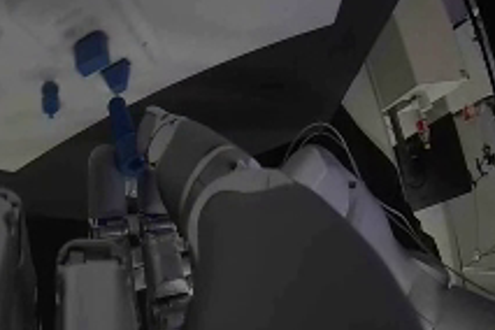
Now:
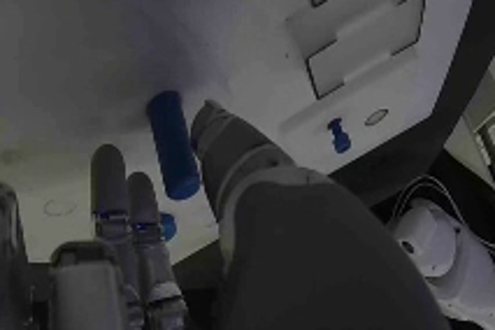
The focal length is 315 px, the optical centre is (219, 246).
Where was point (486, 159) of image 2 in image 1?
[392, 139]
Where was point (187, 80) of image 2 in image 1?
out of view
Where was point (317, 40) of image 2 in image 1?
out of view
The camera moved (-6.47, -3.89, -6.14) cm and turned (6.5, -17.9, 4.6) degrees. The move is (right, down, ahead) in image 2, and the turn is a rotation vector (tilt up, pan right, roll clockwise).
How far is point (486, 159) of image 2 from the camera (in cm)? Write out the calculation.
Same point in image 1: (392, 139)
Lens distortion: too large to triangulate
Depth ≈ 120.8 cm
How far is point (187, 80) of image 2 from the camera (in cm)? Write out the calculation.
Same point in image 1: out of view, so can't triangulate
Depth ≈ 13.1 cm
